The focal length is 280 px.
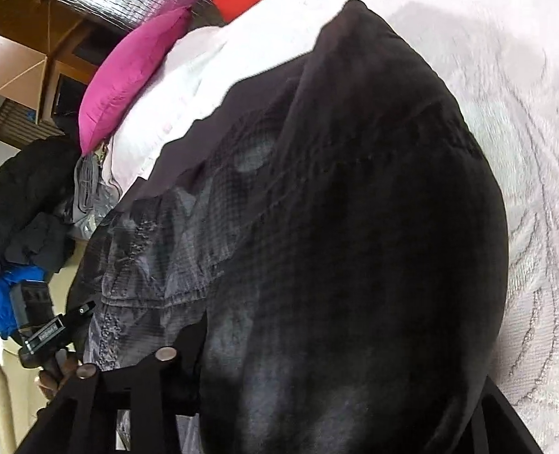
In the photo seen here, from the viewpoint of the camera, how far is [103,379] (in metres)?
0.064

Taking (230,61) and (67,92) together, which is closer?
(230,61)

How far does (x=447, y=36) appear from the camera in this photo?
0.432 ft

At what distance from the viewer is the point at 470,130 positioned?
11.5 centimetres

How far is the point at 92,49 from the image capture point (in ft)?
2.252

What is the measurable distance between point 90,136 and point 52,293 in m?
0.503

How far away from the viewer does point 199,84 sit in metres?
0.474

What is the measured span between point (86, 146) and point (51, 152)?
6.77 inches

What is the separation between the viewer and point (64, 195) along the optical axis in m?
0.693

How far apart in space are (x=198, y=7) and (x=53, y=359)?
1016mm

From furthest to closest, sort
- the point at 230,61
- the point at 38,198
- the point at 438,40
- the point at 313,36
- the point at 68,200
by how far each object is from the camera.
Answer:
the point at 68,200 → the point at 38,198 → the point at 230,61 → the point at 313,36 → the point at 438,40

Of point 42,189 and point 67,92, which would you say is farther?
point 67,92

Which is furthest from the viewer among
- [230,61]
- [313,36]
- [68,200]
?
[68,200]

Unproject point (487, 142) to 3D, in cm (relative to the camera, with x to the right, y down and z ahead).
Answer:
(10.5, -4.2, 10.7)

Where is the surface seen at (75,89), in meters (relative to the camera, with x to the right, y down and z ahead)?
(-0.750, -0.506, 0.727)

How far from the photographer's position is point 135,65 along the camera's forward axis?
447 millimetres

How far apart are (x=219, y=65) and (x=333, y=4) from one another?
0.250 metres

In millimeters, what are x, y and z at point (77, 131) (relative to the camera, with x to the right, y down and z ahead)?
(-688, -326, 724)

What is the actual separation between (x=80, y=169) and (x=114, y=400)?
0.876 meters

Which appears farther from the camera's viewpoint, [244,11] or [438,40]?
[244,11]

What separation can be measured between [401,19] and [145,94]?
559mm

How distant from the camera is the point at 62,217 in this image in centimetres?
67.0

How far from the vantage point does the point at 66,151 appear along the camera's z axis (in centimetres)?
67.1
